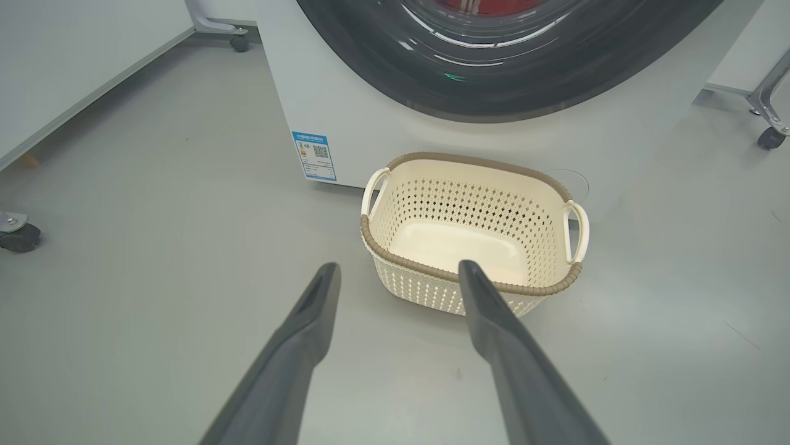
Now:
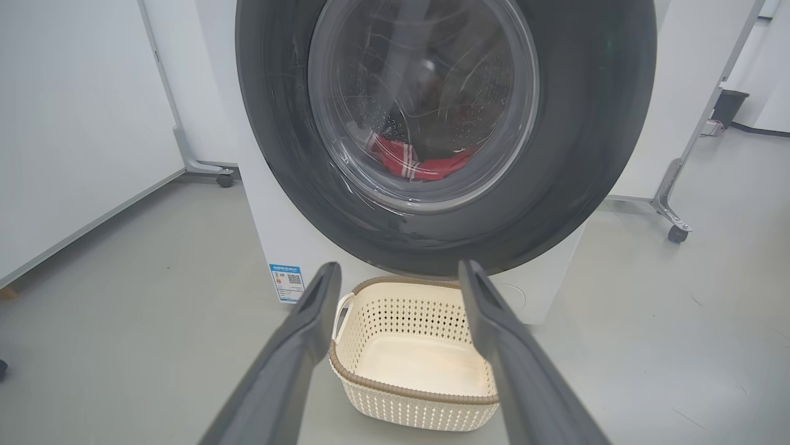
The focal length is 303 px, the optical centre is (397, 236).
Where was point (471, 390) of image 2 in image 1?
[509, 282]
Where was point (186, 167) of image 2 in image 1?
[195, 25]
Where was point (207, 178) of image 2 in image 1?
[219, 40]
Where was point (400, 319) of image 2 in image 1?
[437, 204]
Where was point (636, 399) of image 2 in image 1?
[688, 309]
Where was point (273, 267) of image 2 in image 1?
[297, 136]
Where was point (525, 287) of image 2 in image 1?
[593, 177]
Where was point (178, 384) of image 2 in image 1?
[206, 254]
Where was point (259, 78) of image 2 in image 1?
out of view
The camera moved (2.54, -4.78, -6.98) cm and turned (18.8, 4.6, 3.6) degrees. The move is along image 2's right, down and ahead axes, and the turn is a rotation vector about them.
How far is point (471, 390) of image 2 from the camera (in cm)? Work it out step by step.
In image 1: (509, 282)
Lens distortion: small
Without the rotation = (509, 282) rotated by (-18.8, -4.6, -3.6) degrees = (498, 383)
Shift in x = 498 - 471 = 27 px
Pixels from centre = 498 - 397 = 101 px
Depth = (focal length * move right - pixels from centre * move ahead) / shift = (303 * 2.54 - 101 * (-6.98)) / 27 = (769.62 - (-704.98)) / 27 = 1474.6 / 27 = 54.6 cm
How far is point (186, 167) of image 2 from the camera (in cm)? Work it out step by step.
In image 1: (195, 25)
Lens distortion: too large to triangulate
Depth: about 113.0 cm
